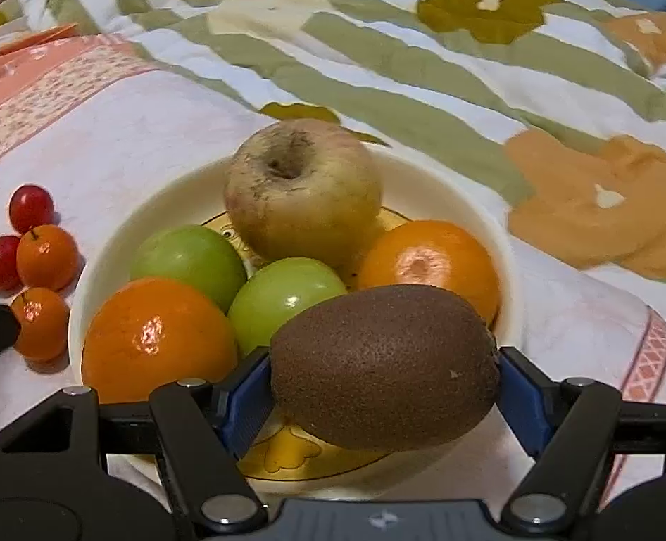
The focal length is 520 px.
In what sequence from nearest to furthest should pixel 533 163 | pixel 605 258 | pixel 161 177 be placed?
pixel 161 177 → pixel 605 258 → pixel 533 163

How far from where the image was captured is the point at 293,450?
0.200 metres

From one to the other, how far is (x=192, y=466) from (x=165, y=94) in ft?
1.281

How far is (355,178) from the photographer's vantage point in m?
0.221

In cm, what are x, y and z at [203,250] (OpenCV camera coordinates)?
(-5.4, -0.8, 21.3)

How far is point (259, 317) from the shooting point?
7.45 inches

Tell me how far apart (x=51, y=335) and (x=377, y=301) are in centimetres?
18.0

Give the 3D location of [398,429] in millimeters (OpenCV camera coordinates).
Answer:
(15, 37, 119)

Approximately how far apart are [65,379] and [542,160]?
0.542 meters

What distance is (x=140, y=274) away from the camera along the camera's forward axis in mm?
215

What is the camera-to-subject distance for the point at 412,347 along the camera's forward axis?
11.9 cm

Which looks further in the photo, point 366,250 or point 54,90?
point 54,90

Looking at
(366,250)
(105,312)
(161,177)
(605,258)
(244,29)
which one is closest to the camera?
(105,312)

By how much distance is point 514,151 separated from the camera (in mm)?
587

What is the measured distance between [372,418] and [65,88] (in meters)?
0.462

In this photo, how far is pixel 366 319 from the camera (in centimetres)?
12.6

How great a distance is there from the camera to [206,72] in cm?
81.3

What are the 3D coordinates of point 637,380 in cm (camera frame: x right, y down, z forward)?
(13.6, 5.2, 20.6)

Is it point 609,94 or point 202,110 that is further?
point 609,94

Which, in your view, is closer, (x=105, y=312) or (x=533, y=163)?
(x=105, y=312)

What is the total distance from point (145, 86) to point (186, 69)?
0.457 meters

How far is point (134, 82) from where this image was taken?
422 mm

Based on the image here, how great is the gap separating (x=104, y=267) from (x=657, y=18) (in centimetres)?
105.8
